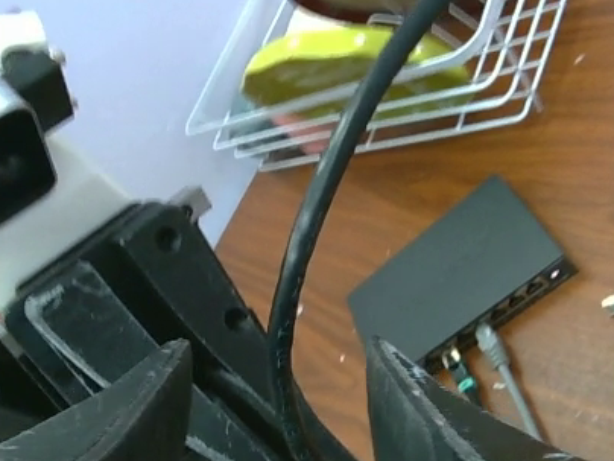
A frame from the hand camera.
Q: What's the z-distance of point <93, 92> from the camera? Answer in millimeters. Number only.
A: 685
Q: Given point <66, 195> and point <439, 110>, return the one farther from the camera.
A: point <439, 110>
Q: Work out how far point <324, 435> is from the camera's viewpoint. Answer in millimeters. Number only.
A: 163
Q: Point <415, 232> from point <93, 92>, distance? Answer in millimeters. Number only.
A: 406
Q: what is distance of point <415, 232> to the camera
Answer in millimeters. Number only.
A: 526
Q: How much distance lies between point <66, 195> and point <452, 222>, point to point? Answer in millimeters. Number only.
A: 340
